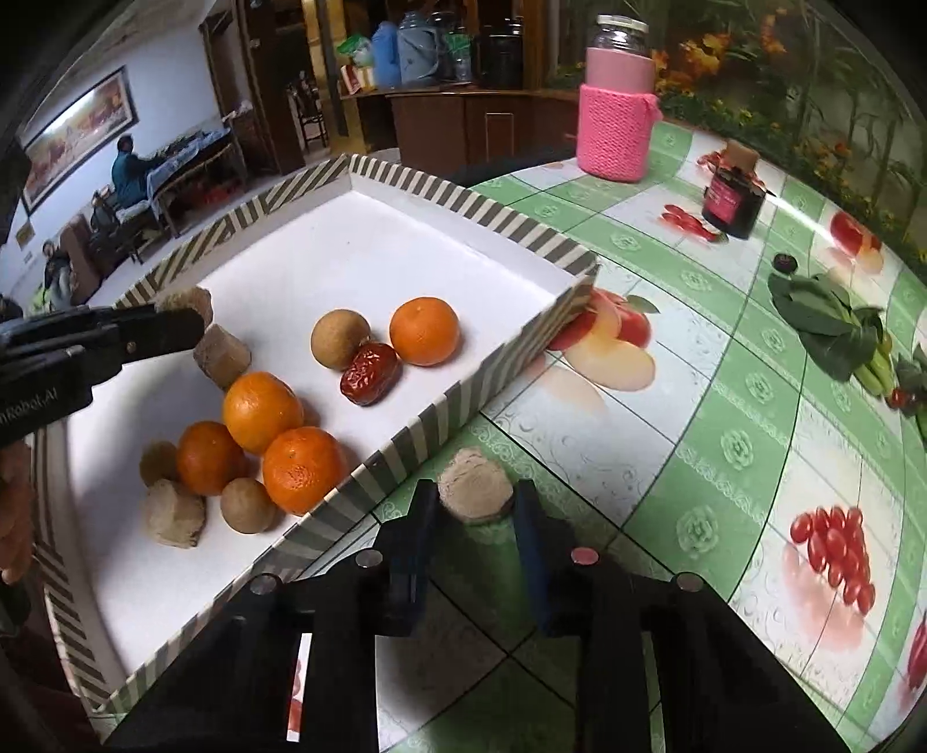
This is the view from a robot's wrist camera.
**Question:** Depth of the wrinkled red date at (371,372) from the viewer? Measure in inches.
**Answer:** Roughly 5.6 inches.

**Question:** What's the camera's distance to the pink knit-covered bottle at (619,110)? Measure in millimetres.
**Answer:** Roughly 229 millimetres.

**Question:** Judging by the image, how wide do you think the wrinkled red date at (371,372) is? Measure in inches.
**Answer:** Roughly 0.8 inches.

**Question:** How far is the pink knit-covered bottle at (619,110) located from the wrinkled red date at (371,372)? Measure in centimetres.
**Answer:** Roughly 32.5 centimetres.

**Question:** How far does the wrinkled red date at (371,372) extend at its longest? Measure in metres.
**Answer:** Roughly 0.028 metres.

